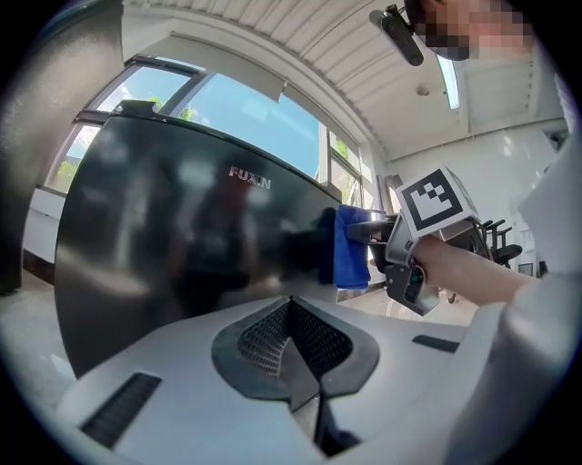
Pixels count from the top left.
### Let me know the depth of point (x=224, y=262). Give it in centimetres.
13.3

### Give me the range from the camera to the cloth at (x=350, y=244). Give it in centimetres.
23.9

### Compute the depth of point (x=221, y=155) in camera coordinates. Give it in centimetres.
13.6

